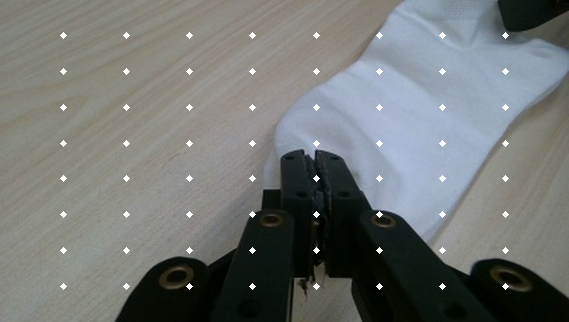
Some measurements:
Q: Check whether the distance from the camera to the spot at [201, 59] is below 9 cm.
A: No.
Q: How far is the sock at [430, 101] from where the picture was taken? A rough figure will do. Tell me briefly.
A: It's roughly 14 cm from the lens.
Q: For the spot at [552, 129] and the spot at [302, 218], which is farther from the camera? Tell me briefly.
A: The farther one is the spot at [552, 129].
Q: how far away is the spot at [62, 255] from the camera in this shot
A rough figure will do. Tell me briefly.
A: It's 11 cm away.
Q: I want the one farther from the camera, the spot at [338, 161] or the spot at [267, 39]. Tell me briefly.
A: The spot at [267, 39], I'd say.
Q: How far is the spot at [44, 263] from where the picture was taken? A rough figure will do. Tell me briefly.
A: 11 cm.
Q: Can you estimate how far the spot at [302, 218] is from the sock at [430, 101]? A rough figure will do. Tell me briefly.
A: Close to 10 cm.
